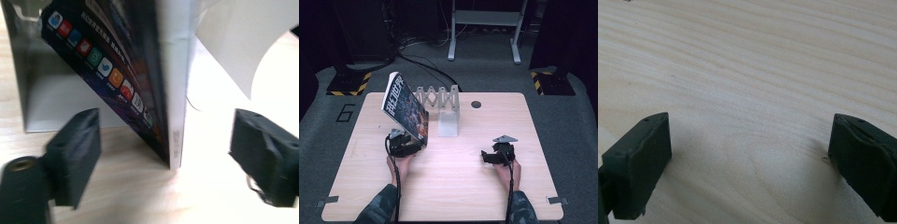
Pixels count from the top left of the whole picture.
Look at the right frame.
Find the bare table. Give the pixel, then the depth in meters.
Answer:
[743,53], 0.136 meters

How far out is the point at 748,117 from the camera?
115 mm

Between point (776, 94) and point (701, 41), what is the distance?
0.063 m

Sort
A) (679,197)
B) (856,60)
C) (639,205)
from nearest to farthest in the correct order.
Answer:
1. (639,205)
2. (679,197)
3. (856,60)

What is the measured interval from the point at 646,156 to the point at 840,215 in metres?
0.084

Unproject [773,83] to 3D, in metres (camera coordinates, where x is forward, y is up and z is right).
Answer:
(0.127, 0.017, 0.015)

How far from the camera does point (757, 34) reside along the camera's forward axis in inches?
5.75

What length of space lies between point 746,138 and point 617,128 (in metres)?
0.068

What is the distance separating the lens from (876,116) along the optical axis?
0.397 ft

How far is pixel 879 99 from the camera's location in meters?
0.127

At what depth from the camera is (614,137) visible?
0.339 feet

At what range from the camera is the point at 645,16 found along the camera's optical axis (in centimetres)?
14.8

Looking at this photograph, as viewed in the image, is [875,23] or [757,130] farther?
[875,23]

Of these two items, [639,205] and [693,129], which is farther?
[693,129]

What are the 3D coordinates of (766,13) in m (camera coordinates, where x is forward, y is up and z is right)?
(0.157, 0.073, 0.014)

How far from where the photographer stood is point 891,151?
2.57 inches

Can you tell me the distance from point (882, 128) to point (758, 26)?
10.0 centimetres

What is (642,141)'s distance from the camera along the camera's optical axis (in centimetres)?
6.4
